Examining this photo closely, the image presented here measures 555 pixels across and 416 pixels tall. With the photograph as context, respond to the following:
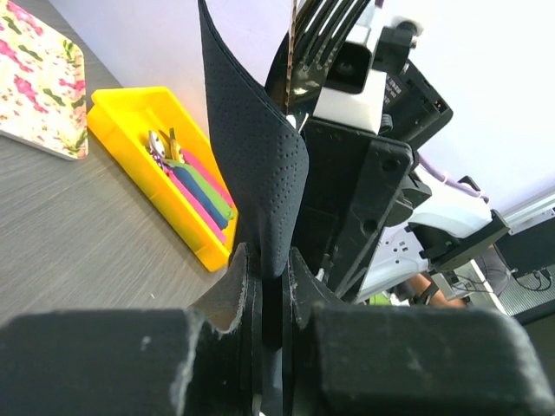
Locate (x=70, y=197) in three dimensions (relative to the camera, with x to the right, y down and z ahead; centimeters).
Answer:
(-28.6, -1.8, 46.6)

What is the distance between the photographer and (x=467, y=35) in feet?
2.12

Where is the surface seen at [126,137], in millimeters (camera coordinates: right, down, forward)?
(-246, -117, 548)

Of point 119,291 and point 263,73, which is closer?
point 119,291

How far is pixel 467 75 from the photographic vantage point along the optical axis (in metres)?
0.68

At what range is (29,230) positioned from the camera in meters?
0.39

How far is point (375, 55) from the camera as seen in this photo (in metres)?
0.17

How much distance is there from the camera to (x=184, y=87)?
0.76m

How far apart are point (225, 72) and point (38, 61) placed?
620 mm

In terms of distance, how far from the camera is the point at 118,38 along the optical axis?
0.73 m

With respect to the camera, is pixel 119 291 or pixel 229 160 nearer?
pixel 229 160

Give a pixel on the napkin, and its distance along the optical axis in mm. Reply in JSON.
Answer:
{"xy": [260, 165], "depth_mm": 106}

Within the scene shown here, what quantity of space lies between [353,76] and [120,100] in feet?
1.84

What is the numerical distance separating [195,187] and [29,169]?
0.30 metres

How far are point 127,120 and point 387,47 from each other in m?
0.62

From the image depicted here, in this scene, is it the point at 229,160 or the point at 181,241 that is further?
the point at 181,241

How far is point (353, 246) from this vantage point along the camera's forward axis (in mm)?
181

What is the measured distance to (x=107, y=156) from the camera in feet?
1.87
